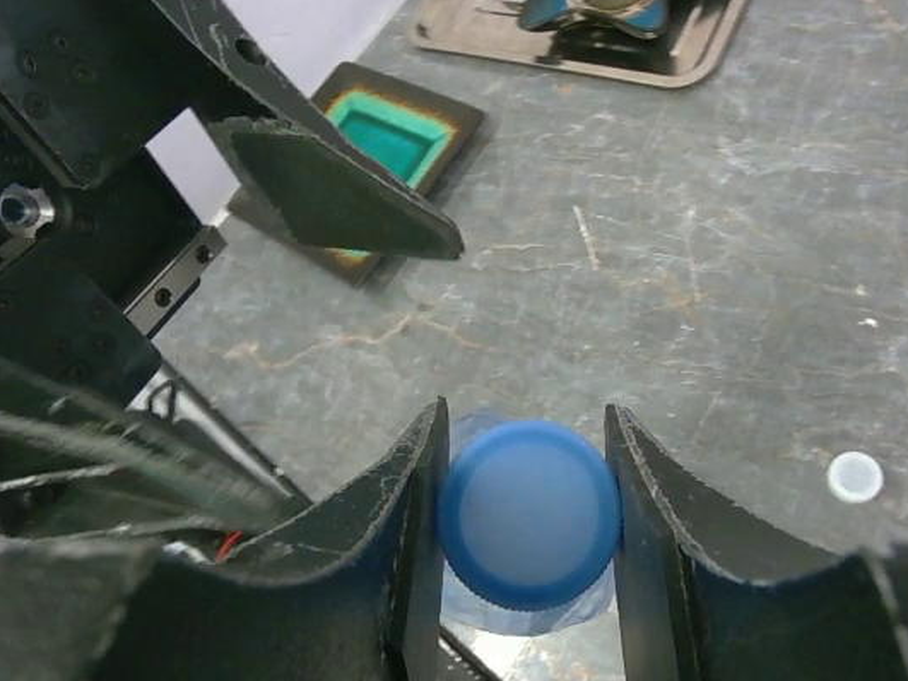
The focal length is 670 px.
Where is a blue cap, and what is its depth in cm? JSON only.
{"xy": [530, 495], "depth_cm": 11.3}
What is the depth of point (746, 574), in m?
0.06
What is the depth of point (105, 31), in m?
0.17
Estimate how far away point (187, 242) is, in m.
0.22
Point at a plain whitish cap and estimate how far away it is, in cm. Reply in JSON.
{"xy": [854, 471], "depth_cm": 43.0}
